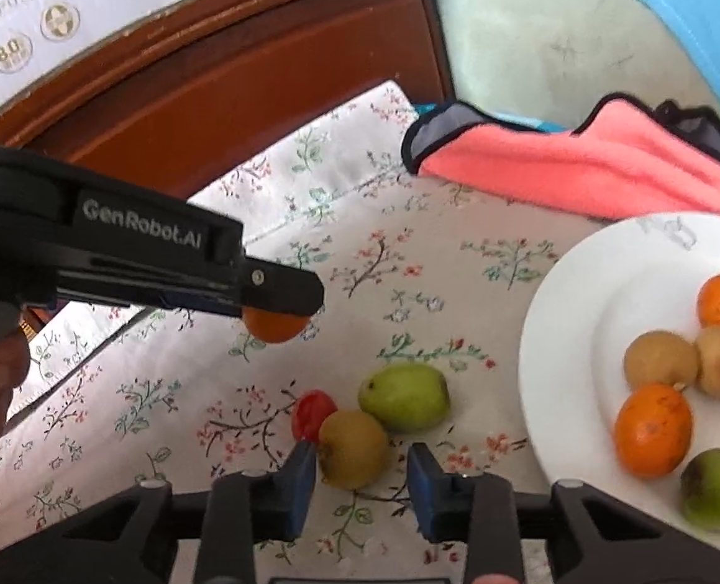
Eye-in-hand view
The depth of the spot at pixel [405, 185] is 0.332 m.
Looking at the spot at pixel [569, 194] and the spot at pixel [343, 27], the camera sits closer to the spot at pixel [569, 194].
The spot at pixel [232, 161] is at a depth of 0.346 m.
